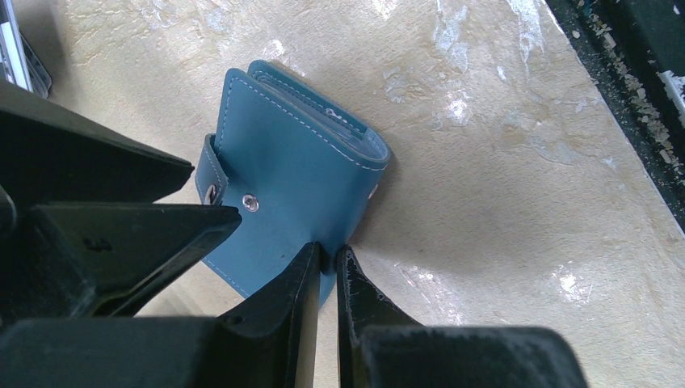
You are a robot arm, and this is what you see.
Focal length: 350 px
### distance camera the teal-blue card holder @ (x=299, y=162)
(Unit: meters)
0.137 m

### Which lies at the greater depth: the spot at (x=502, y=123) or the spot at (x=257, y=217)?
the spot at (x=257, y=217)

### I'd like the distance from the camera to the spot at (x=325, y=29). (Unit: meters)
0.135 m

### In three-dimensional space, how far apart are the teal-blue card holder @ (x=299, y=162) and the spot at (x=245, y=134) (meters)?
0.027 m

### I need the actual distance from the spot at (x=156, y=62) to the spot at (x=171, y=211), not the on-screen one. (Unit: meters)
0.112 m

